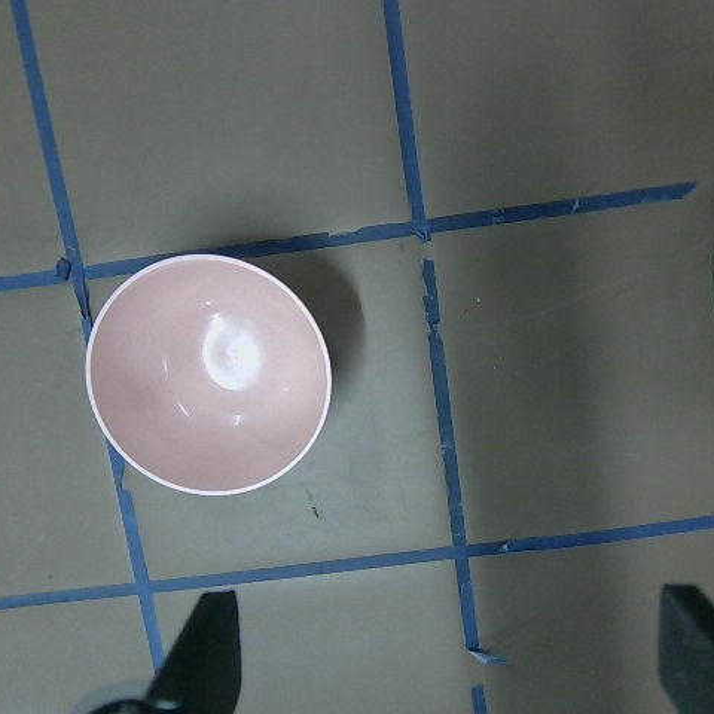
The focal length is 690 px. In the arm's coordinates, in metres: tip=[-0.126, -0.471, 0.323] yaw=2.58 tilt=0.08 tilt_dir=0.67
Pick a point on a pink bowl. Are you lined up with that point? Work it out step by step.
Pink bowl: at (210, 363)
Where the gripper would land: (420, 358)
Gap right in the image: about -0.146 m
Gap up in the image: about -0.001 m
Image right, in the arm's axes = (cos(yaw), sin(yaw)) = (cos(2.58), sin(2.58)) = (-0.846, 0.533)
Image up, in the arm's axes = (-sin(yaw), cos(yaw)) = (-0.533, -0.846)
Move = gap right * image right + gap up * image up = -0.146 * (-0.846, 0.533) + (-0.001) * (-0.533, -0.846) = (0.124, -0.077) m
Goal = tip + move = (-0.126, -0.471) + (0.124, -0.077) = (-0.002, -0.548) m
Length of the move = sqrt(0.124^2 + (-0.077)^2) = 0.146 m
Lined up (within 0.02 m)? 0.146 >= 0.02, so no
